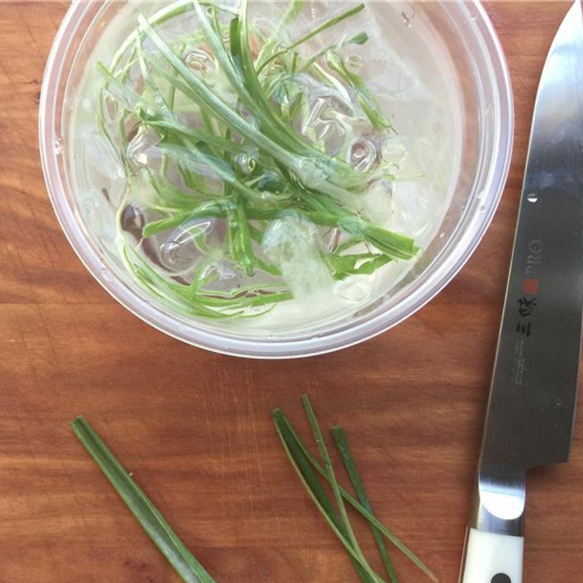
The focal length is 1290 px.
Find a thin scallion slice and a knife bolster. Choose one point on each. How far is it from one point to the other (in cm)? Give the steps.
Thin scallion slice: at (345, 531), depth ≈ 34.0 cm
Knife bolster: at (499, 505), depth ≈ 33.3 cm
Offset across the image ≈ 3.9 cm
Depth offset = 34.0 − 33.3 = 0.7 cm
Distance = √(offset across the image² + depth offset²) = √(3.9² + 0.7²) = 4.0 cm
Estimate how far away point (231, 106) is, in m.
0.30
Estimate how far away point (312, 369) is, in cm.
34.3
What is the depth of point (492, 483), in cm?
33.5
